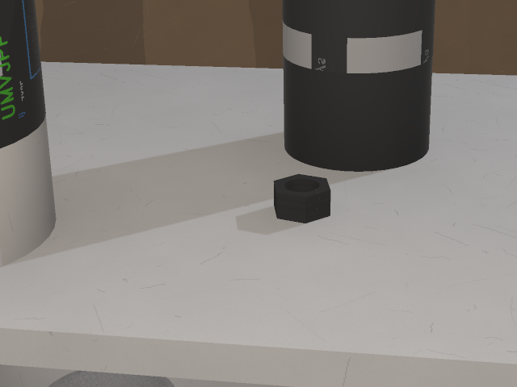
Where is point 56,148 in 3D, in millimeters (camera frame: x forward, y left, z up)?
(469, 85, 19)

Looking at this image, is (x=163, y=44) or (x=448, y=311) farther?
(x=163, y=44)

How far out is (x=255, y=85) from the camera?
0.545m

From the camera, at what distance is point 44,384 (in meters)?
0.668

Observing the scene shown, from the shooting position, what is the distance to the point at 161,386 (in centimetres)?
54.0

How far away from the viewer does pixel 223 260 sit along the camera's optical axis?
368mm

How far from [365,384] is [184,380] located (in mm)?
347

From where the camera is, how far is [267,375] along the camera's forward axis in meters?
0.320

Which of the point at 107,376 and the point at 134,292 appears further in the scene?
the point at 107,376

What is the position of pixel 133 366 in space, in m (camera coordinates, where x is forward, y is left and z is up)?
(0.326, 0.036, -0.051)

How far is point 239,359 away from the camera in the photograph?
0.319 meters

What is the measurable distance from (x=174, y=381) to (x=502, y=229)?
31.3 centimetres

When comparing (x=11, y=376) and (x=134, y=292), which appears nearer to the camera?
(x=134, y=292)

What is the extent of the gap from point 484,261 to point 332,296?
5.5 centimetres

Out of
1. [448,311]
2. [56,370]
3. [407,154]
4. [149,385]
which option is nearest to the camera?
[448,311]

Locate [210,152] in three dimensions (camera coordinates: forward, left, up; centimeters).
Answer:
(46.1, 2.0, 1.7)

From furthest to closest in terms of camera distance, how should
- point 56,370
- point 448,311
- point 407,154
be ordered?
point 56,370
point 407,154
point 448,311

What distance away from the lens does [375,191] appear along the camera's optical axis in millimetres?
419

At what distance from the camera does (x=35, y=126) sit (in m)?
0.370

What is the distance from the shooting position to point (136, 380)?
21.65 inches

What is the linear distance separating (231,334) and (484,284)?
0.083 meters

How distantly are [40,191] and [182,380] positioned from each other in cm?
29.6

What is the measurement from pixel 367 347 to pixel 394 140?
0.456 feet
